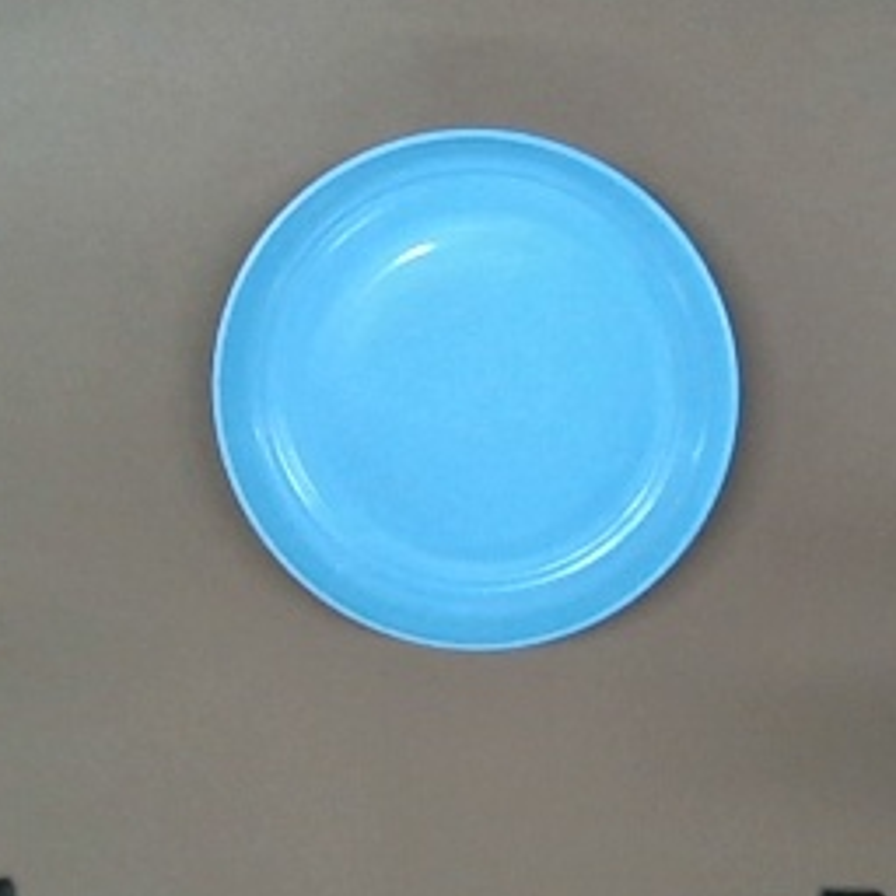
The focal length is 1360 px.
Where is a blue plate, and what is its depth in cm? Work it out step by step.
Position in the image: (481, 383)
Edge pixels: (211, 390), (740, 390)
Size in the image = 740 - 211 = 529 px
Actual size ≈ 20.1 cm
Distance from the camera = focal length * actual size / size in the image = 1360 * 20.1 / 529 = 51.7 cm
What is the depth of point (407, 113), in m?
0.521
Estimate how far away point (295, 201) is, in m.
0.503
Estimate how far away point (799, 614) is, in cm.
54.3
